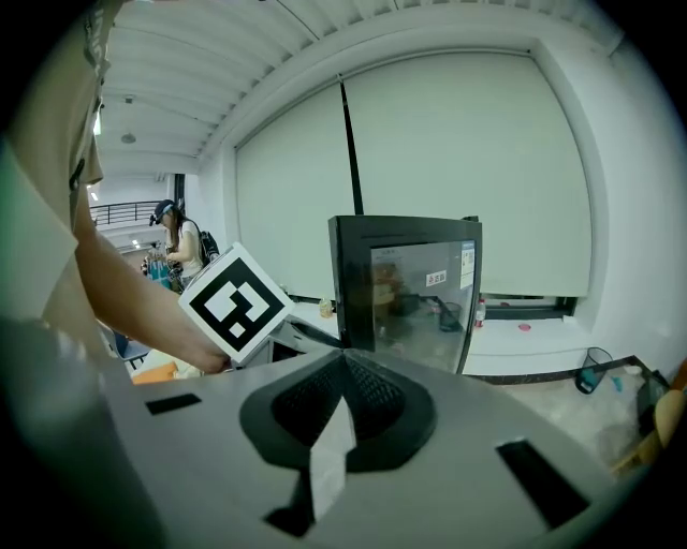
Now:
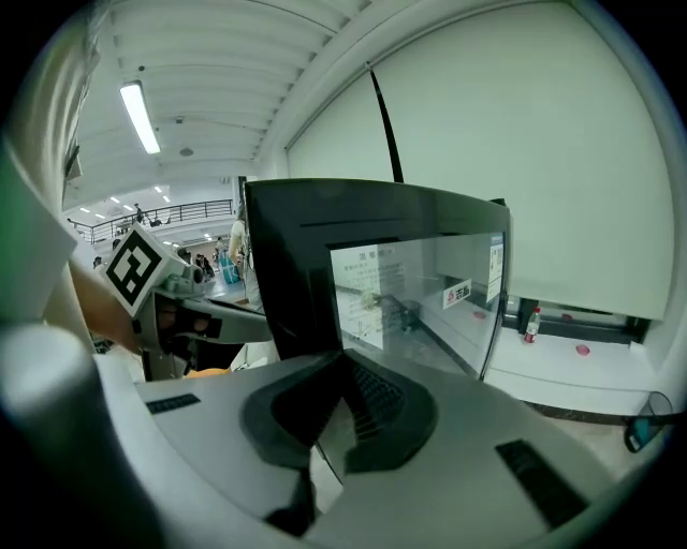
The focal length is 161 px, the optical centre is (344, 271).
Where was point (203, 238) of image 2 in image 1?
[131, 245]
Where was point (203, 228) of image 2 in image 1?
[132, 234]
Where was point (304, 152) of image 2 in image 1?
[256, 154]
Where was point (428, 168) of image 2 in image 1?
[386, 183]
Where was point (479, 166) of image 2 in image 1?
[431, 184]
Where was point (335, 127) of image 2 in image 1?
[295, 131]
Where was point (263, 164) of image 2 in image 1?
[208, 162]
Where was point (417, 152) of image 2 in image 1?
[376, 167]
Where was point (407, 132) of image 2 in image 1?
[368, 147]
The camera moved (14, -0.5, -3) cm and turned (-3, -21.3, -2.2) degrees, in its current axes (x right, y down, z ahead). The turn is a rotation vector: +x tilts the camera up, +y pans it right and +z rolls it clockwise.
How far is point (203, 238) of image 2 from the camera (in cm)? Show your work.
In image 1: (131, 245)
Lens distortion: too large to triangulate
Depth by eye ≈ 503.9 cm
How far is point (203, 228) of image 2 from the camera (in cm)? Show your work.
In image 1: (132, 234)
Lens distortion: too large to triangulate
Depth by eye ≈ 501.3 cm
